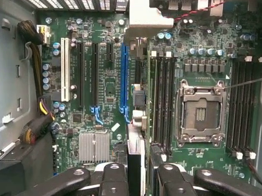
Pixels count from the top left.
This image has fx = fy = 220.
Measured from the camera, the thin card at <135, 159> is 128 mm away.
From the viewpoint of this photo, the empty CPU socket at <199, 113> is 324 mm away.
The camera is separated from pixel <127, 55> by 296 mm.
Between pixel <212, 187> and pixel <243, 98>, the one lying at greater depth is pixel <243, 98>.
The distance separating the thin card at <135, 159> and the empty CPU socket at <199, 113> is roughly 219 mm.
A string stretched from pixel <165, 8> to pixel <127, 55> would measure 82 mm.
